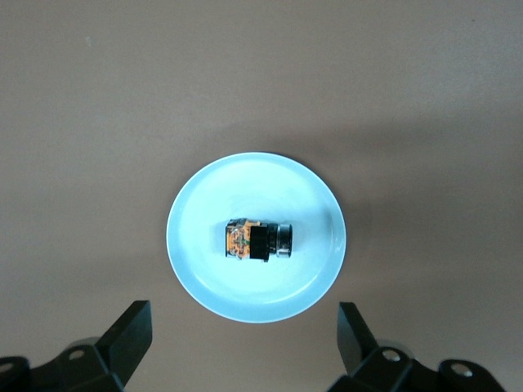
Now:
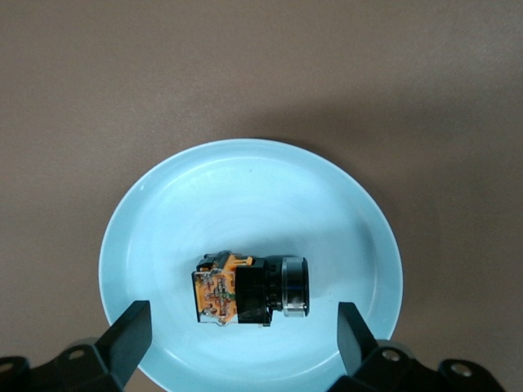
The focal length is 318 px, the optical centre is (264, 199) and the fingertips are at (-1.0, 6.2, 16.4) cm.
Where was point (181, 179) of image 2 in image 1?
[221, 173]
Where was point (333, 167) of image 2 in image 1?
[311, 173]
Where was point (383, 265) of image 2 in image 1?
[336, 233]
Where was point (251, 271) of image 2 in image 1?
[259, 228]
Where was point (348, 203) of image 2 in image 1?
[318, 195]
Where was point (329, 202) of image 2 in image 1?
[307, 193]
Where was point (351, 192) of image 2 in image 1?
[321, 188]
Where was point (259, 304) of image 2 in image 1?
[263, 247]
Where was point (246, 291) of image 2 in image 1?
[256, 240]
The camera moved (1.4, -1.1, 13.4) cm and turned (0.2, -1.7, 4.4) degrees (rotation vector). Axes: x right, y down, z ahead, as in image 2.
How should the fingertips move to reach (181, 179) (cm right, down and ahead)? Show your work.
In image 1: (221, 173)
Lens distortion: small
With the camera's turn undone = (221, 173) rotated by (-0.2, 1.7, -4.4) degrees = (229, 177)
Shift in x = 229 − 181 = 48 px
Pixels from centre = 229 − 264 = -35 px
Depth = (focal length × move right − pixels from centre × move ahead) ÷ shift = (318 × 1.4 − (-35) × 13.4) ÷ 48 = (445.2 − (-469)) ÷ 48 = 914.2 ÷ 48 = 19.0 cm
Right of the camera = (x − centre x) × depth ÷ focal length = (181 − 264) × 19.0 ÷ 318 = -5.0 cm
Down from the camera = (y − centre y) × depth ÷ focal length = (179 − 199) × 19.0 ÷ 318 = -1.2 cm
Offset = (right, down, depth) − fingertips = (-5.0, -1.2, 19.0) − (-1.0, 6.2, 16.4) = (-4.0, -7.4, 2.6) cm
Is that point where the fingertips would close? no
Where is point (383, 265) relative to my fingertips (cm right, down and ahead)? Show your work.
In image 1: (336, 233)
Lens distortion: small
With the camera's turn undone = (336, 233) rotated by (-0.2, 1.7, -4.4) degrees = (348, 228)
Shift in y = 228 − 265 = -37 px
Pixels from centre = 228 − 199 = 29 px
Depth = (focal length × move down − pixels from centre × move ahead) ÷ shift = (318 × (-1.1) − 29 × 13.4) ÷ (-37) = (-349.8 − 388.6) ÷ (-37) = -738.4 ÷ (-37) = 20.0 cm
Right of the camera = (x − centre x) × depth ÷ focal length = (383 − 264) × 20.0 ÷ 318 = 7.5 cm
Down from the camera = (y − centre y) × depth ÷ focal length = (265 − 199) × 20.0 ÷ 318 = 4.2 cm
Offset = (right, down, depth) − fingertips = (7.5, 4.2, 20.0) − (-1.0, 6.2, 16.4) = (8.5, -2.0, 3.6) cm
Is that point where the fingertips would close? no
